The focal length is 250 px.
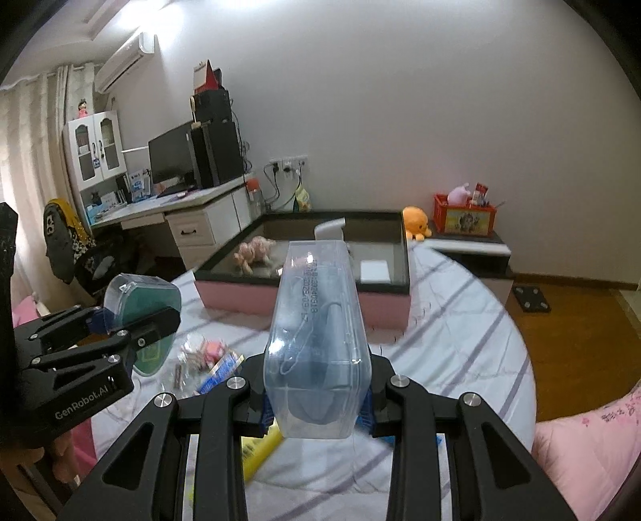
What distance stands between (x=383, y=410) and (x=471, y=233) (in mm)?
1311

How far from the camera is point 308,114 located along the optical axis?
3.869 ft

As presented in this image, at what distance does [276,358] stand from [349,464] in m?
0.139

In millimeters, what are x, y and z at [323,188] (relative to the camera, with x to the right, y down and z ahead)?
(47, -511, 1408)

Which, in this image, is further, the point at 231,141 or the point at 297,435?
the point at 231,141

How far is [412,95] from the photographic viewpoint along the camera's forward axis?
0.970 m

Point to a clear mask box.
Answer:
(316, 337)

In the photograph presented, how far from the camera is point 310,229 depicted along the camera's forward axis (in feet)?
1.542

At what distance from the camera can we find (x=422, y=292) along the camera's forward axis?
302 millimetres

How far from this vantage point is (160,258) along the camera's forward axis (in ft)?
7.341

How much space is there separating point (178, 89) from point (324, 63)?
3.593 ft

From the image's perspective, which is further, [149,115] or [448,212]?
[149,115]

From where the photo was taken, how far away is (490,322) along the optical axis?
23.3 cm

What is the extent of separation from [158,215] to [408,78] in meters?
1.543

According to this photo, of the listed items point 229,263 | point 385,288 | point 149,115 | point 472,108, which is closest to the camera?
point 385,288

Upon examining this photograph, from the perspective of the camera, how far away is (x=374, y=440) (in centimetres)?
15.7

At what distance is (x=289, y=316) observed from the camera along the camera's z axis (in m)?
0.088

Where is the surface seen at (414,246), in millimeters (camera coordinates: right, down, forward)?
(175, -50, 411)
